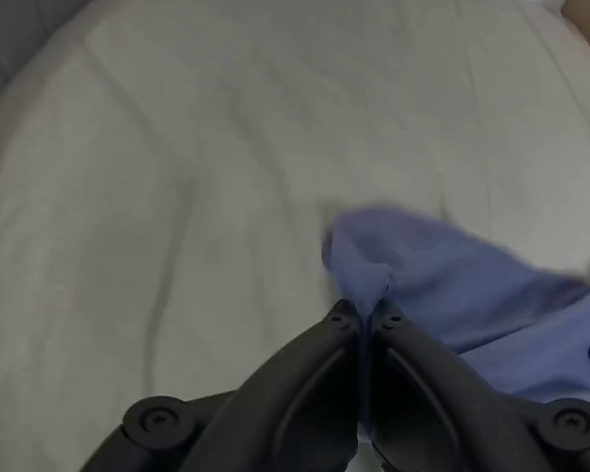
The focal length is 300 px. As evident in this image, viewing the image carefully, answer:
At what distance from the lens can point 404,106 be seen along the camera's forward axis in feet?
0.91

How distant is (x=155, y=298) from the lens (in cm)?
21.5

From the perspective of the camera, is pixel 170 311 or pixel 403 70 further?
pixel 403 70

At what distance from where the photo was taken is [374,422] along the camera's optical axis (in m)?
0.09

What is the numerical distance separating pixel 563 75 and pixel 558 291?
0.44m

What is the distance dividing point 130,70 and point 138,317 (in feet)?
1.03

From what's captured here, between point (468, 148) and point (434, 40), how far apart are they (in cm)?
22.1

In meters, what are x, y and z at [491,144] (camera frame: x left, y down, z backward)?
(-0.206, -0.092, -0.253)

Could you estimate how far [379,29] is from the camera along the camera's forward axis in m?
0.34

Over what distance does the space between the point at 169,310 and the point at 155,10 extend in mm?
513

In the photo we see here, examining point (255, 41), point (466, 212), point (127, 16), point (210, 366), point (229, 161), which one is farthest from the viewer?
point (127, 16)

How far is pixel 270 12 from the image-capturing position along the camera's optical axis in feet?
1.21

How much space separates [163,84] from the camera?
30.5 cm

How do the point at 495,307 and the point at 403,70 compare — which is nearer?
the point at 495,307

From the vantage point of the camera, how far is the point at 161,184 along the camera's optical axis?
251mm

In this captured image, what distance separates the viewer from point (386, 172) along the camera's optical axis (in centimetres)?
24.5

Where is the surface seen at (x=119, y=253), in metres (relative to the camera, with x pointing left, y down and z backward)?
(0.149, 0.021, -0.229)

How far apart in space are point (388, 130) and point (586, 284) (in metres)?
0.26

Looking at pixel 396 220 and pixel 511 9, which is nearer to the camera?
pixel 396 220

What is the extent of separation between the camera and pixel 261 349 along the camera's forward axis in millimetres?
199

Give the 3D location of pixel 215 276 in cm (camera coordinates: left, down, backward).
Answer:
(6.0, 3.1, -22.0)

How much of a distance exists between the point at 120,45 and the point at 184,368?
1.489 ft

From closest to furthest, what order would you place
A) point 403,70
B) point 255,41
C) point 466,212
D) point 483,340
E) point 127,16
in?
point 483,340, point 466,212, point 403,70, point 255,41, point 127,16
